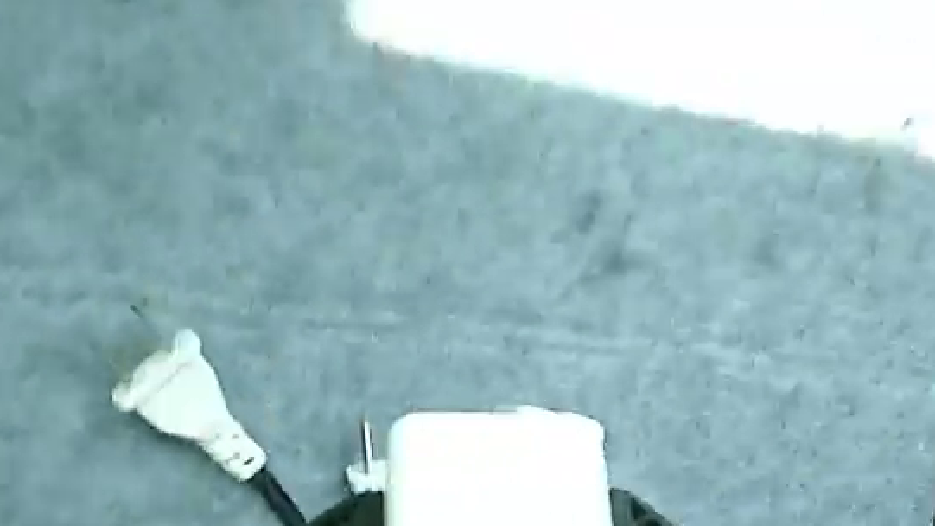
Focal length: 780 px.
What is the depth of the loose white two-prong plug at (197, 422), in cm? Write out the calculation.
Actual size ≈ 4.0 cm
Opposite edges: (146, 359), (245, 482)
Size in pixels = √((245 − 146)² + (482 − 359)²) = 158 px
Depth = focal length × actual size ÷ size in pixels = 780 × 4.0 ÷ 158 = 19.7 cm
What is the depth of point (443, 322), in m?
0.22
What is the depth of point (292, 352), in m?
0.21
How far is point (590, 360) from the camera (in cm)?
23.9
